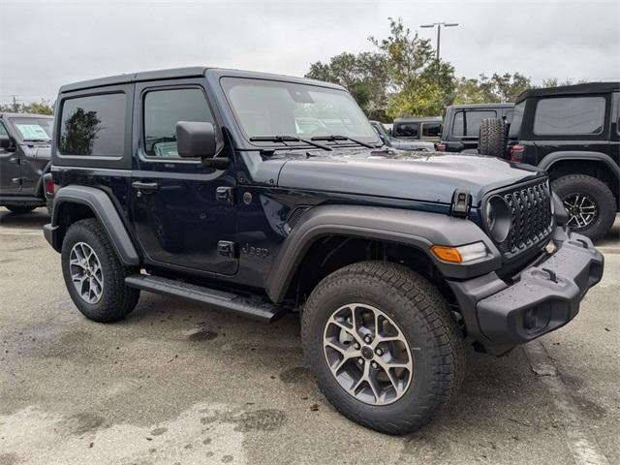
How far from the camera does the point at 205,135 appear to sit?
288cm

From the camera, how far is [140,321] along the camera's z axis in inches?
166

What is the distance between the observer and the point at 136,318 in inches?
169

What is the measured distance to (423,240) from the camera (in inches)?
90.8

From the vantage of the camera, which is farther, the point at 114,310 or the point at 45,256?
the point at 45,256

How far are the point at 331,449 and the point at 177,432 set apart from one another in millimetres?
801

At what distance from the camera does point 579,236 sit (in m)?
3.34

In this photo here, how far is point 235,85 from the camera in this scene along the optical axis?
3303mm

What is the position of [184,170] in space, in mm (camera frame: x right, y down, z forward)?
(-812, -405, 3309)

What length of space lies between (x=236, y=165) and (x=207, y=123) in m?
0.29

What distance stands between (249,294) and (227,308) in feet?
0.66

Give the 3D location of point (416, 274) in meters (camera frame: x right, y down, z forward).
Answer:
(0.52, 0.21, 2.51)

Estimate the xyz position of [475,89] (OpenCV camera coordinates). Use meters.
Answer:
(10.64, -9.20, 32.91)

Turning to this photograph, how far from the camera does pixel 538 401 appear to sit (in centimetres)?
288

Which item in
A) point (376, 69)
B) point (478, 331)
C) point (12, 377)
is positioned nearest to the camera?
point (478, 331)

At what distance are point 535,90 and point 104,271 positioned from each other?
5814 millimetres

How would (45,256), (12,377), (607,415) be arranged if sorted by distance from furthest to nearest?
(45,256) > (12,377) > (607,415)

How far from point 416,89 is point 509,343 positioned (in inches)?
769

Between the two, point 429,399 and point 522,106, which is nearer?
point 429,399

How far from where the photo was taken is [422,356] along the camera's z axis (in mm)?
2367

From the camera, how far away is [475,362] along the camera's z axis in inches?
132

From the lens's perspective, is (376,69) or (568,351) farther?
(376,69)

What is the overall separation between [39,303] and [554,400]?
4299mm
